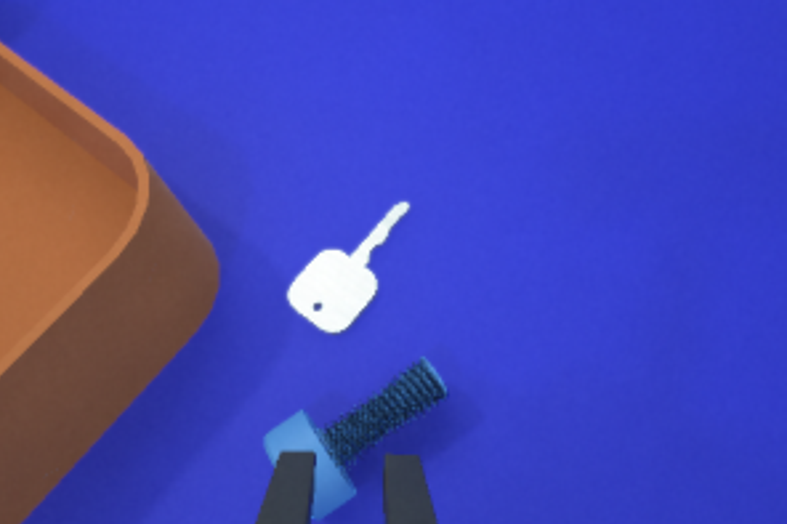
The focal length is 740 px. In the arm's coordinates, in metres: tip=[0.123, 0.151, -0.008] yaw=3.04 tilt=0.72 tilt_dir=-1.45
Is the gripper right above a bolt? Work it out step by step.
Bolt: at (354, 432)
Spot straight below the gripper: (389, 510)
Gap right in the picture ~ -0.008 m
Gap up in the picture ~ 0.019 m
Picture right, in the arm's axes = (cos(yaw), sin(yaw)) = (cos(3.04), sin(3.04)) = (-0.995, 0.101)
Picture up, in the arm's axes = (-sin(yaw), cos(yaw)) = (-0.101, -0.995)
Move = gap right * picture right + gap up * picture up = -0.008 * (-0.995, 0.101) + 0.019 * (-0.101, -0.995) = (0.006, -0.020) m
Target = tip + move = (0.123, 0.151) + (0.006, -0.020) = (0.129, 0.131) m
Length of the move = sqrt(0.006**2 + (-0.020)**2) = 0.021 m
Lined up (within 0.02 m)? 0.021 >= 0.02, so no
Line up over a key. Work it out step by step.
Key: at (341, 280)
Spot straight below the gripper: (389, 510)
Gap right in the picture ~ -0.019 m
Gap up in the picture ~ 0.077 m
Picture right, in the arm's axes = (cos(yaw), sin(yaw)) = (cos(3.04), sin(3.04)) = (-0.995, 0.101)
Picture up, in the arm's axes = (-sin(yaw), cos(yaw)) = (-0.101, -0.995)
Move = gap right * picture right + gap up * picture up = -0.019 * (-0.995, 0.101) + 0.077 * (-0.101, -0.995) = (0.011, -0.079) m
Target = tip + move = (0.123, 0.151) + (0.011, -0.079) = (0.134, 0.072) m
Length of the move = sqrt(0.011**2 + (-0.079)**2) = 0.080 m
Lined up to begin with (within 0.02 m)? 0.080 >= 0.02, so no
